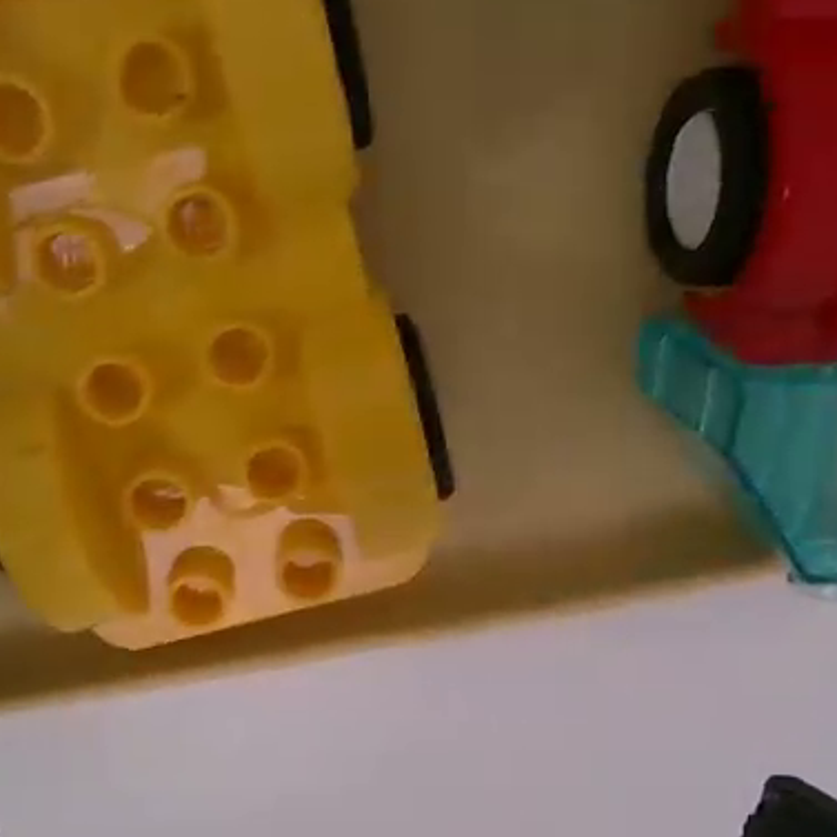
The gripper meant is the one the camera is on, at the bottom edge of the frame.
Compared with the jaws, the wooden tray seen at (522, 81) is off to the right.
